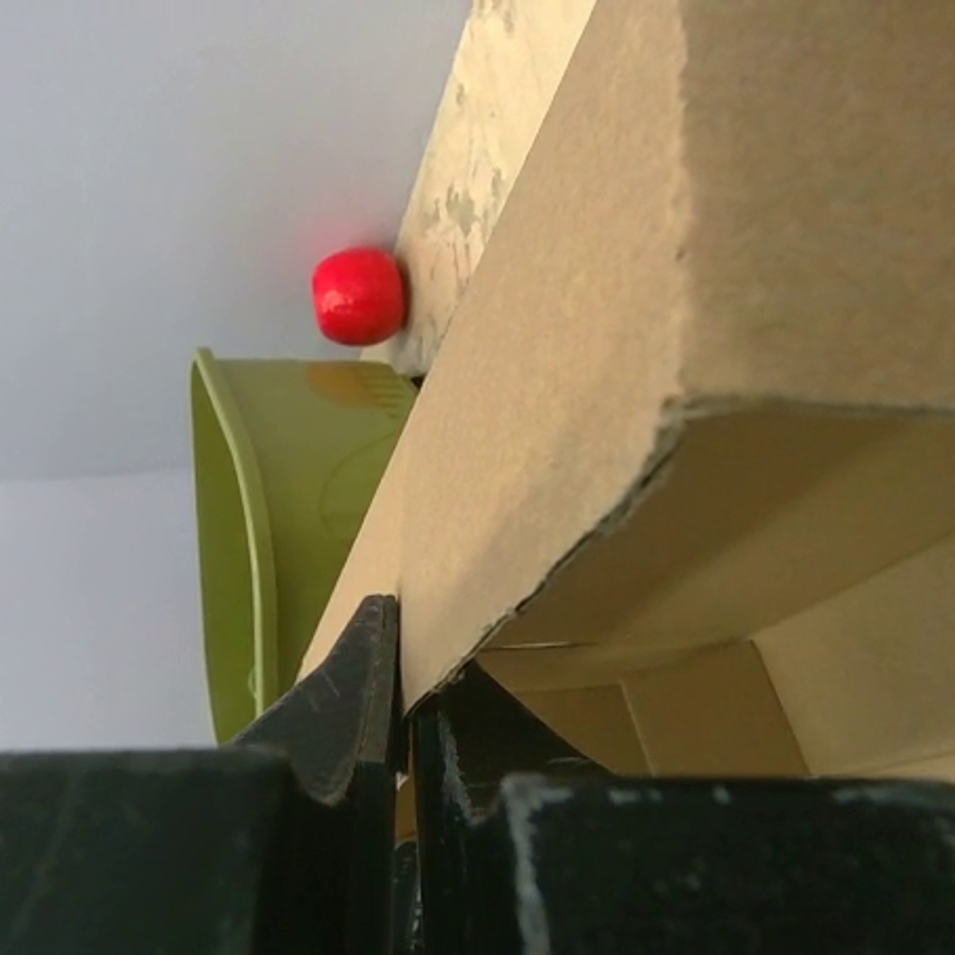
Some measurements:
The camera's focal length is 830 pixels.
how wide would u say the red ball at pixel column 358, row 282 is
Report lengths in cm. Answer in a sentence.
The width of the red ball at pixel column 358, row 282 is 6.9cm.
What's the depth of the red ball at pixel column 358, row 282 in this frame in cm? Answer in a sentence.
The distance between the camera and the red ball at pixel column 358, row 282 comes out to 61.8cm.
